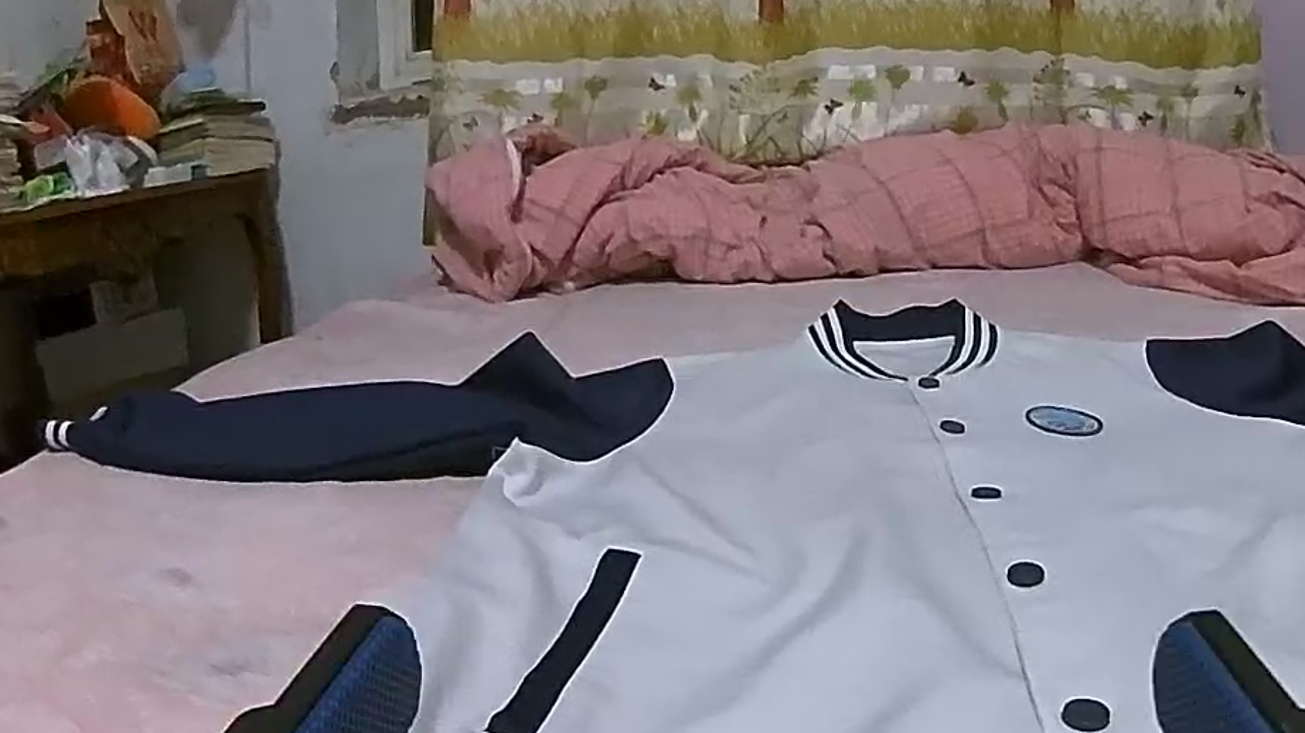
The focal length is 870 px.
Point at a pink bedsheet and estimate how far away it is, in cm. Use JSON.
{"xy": [72, 627], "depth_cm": 32.0}
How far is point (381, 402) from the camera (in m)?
0.660
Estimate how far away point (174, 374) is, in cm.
138.8
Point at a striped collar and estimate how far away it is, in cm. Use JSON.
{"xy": [842, 327], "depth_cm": 81.8}
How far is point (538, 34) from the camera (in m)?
1.329
